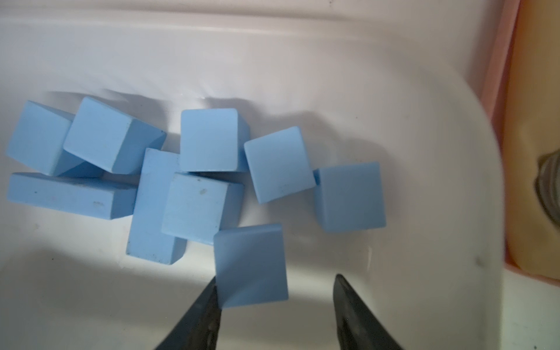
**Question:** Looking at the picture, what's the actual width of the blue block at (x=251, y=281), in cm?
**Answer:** ~3 centimetres

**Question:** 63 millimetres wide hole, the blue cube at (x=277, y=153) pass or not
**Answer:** Yes

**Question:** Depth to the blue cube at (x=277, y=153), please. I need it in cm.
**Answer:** ~10 centimetres

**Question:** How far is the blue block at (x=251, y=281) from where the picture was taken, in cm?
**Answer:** ~8 centimetres

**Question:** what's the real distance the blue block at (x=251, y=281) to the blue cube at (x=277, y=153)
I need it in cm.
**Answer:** ~5 centimetres

